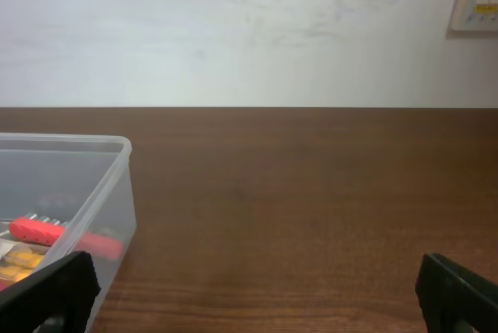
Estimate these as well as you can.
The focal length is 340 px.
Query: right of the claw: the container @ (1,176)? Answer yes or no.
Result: No
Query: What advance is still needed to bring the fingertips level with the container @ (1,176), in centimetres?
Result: 21.3 centimetres
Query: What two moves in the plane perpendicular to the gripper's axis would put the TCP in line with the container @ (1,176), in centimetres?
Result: Left by 25.0 centimetres, then down by 9.4 centimetres
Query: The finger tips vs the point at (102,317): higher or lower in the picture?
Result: Higher
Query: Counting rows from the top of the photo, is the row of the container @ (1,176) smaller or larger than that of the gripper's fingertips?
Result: Smaller
